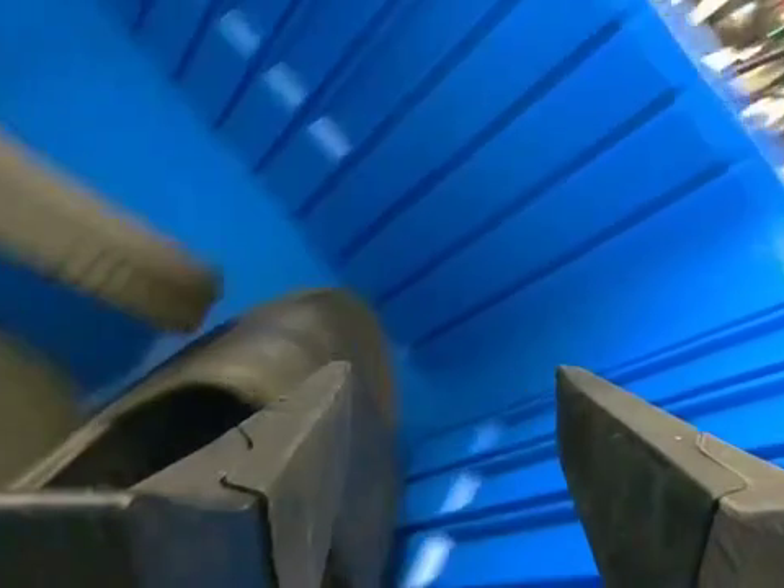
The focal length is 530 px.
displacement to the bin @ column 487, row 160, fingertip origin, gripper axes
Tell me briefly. About 0.021m to the right, 0.033m up and 0.141m forward.
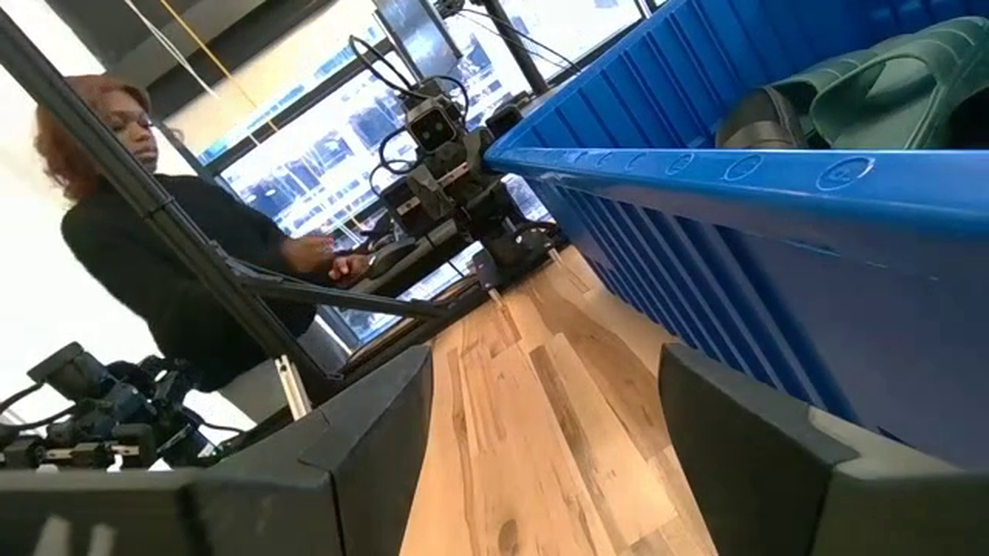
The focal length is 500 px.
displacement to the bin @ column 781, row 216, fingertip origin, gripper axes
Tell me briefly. About 0.057m to the right, 0.028m up and 0.023m forward.
